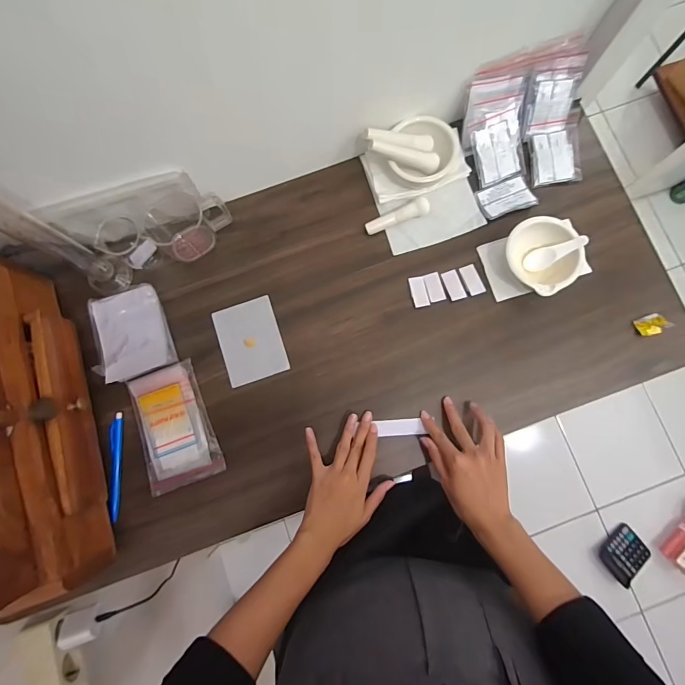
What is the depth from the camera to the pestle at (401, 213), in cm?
56.2
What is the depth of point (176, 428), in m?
0.515
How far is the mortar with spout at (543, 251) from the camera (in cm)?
53.3
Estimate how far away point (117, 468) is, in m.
0.516
